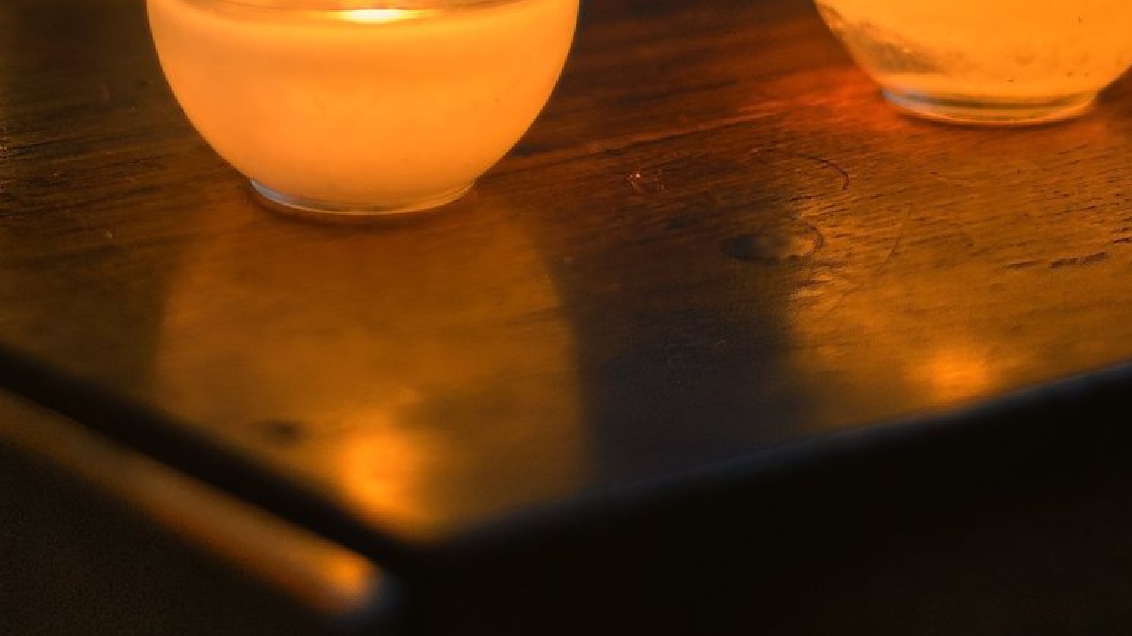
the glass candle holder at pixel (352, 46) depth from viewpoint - 64.8 centimetres.
